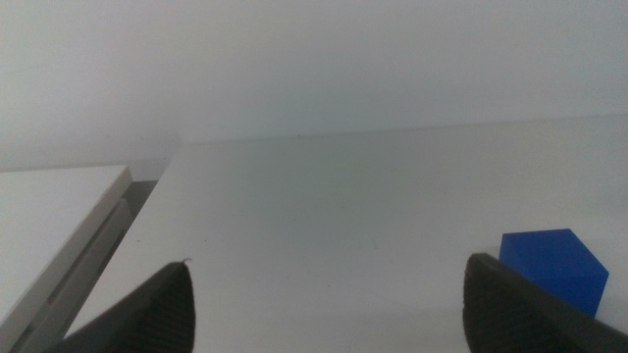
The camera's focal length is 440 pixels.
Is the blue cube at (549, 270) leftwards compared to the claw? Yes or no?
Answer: No
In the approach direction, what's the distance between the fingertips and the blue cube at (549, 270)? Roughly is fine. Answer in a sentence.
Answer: I'd say 143 mm.
